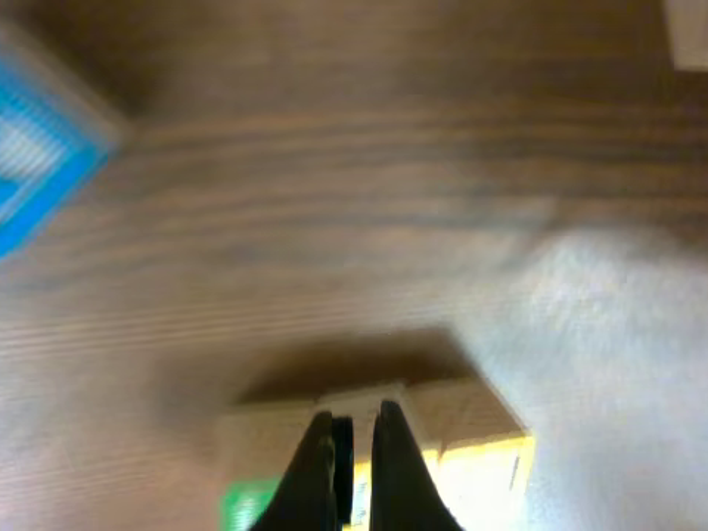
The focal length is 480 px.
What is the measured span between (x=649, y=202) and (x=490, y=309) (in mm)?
63

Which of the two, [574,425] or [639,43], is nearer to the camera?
[639,43]

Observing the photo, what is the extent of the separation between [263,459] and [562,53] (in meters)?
0.14

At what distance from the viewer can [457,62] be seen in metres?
0.13

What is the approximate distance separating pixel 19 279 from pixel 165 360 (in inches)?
1.76

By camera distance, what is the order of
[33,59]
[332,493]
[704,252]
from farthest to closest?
[704,252], [33,59], [332,493]

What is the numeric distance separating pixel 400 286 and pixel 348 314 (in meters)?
0.02

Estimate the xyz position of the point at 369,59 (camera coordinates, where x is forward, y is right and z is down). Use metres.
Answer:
(0.121, 0.004, -0.052)

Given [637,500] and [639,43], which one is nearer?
[639,43]

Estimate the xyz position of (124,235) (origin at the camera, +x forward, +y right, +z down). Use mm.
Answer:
(125, -61, -8)

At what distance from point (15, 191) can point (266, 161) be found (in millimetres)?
57

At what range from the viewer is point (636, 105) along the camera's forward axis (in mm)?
144

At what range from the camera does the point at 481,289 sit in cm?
15.9

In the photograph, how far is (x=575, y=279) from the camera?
0.17m

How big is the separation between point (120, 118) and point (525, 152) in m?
0.11

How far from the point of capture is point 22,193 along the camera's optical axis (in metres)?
0.09

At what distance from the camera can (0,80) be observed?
0.08 meters

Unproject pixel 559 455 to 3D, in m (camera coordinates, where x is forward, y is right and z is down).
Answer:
(0.205, 0.088, 0.081)

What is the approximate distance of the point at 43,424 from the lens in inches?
5.61

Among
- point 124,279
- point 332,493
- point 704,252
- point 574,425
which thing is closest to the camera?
point 332,493

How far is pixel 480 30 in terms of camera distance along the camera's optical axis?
12.5cm

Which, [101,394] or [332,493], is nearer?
[332,493]

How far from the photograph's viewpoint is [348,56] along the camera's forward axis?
120 mm
